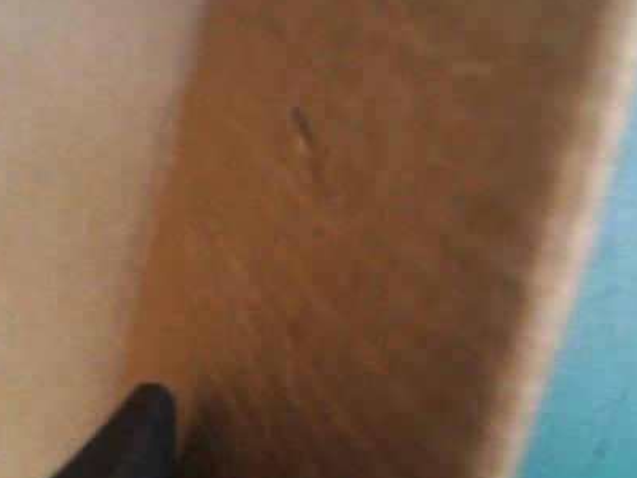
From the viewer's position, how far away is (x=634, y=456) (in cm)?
19.3

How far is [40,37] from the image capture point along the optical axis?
0.550ft

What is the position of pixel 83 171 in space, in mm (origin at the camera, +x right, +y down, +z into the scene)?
(-53, -15, 175)

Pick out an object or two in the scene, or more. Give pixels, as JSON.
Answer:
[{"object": "board", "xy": [389, 209]}]

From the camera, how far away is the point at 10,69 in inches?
6.66

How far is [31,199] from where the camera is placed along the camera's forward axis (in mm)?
176

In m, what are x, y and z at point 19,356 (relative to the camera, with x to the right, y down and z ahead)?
(-0.071, 0.028, 0.184)

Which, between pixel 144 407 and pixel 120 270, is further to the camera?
pixel 120 270

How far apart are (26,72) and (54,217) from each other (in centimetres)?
3.3

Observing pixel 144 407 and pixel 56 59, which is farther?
pixel 56 59

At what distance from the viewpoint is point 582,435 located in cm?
19.1

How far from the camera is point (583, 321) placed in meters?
0.185

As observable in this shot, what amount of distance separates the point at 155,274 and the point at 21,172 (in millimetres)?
40

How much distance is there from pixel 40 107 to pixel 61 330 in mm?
52

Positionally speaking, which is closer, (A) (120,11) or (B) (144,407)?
(B) (144,407)

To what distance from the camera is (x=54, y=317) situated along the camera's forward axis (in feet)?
0.598

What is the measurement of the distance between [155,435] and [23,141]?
0.312 ft

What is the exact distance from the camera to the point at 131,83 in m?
0.170
